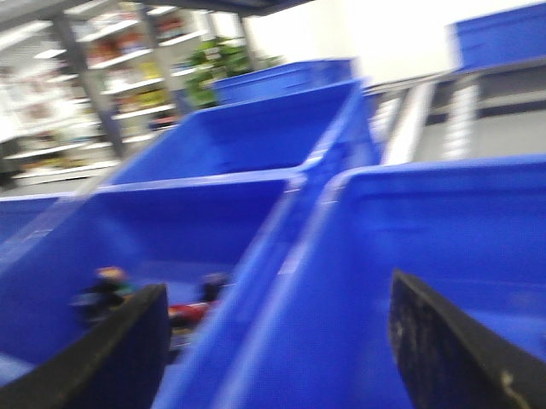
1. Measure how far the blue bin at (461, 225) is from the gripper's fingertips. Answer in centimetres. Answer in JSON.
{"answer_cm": 38.9}
